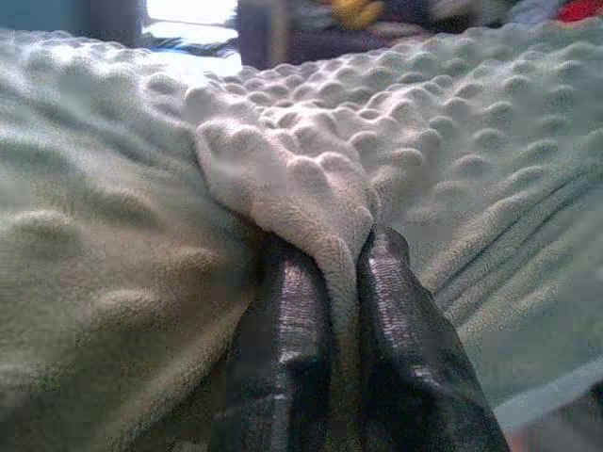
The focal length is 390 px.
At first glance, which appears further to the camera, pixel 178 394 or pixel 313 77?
pixel 313 77

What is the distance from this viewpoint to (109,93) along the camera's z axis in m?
0.121

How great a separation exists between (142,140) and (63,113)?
0.087 feet

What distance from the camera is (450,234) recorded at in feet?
0.362

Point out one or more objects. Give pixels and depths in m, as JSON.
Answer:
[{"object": "pillow", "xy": [302, 179], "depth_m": 0.088}]

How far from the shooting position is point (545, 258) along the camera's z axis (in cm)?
10.5

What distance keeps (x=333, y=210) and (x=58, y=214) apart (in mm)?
53

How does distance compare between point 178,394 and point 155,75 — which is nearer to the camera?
point 178,394

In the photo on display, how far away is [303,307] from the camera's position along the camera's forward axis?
0.211 feet

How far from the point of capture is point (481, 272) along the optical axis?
10.4cm

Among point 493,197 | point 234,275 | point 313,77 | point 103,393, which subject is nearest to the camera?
point 103,393

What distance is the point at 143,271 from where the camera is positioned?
7.4cm

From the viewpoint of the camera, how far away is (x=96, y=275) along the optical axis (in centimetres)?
6.8

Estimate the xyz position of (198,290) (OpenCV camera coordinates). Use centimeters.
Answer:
(-2.2, 1.3, 7.9)

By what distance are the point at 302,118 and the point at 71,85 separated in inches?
2.97

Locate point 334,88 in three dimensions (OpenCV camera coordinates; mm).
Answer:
(14, -66, 182)

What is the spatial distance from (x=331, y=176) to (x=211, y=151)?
0.034 metres

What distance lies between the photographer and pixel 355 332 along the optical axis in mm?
70
